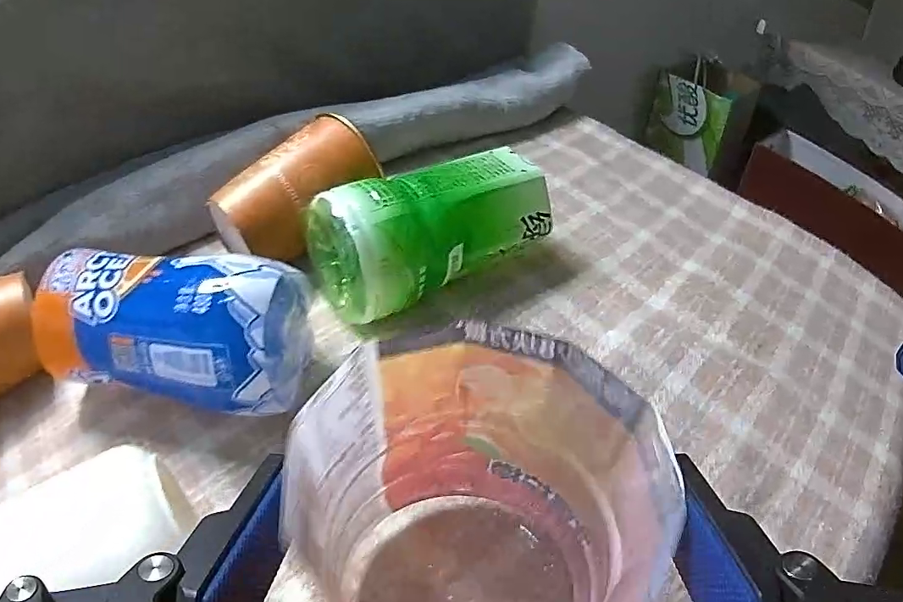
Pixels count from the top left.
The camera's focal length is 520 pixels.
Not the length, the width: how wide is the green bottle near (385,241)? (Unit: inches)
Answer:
2.2in
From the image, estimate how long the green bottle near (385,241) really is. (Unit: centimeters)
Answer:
12.6cm
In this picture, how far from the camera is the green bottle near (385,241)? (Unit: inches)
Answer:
8.6in
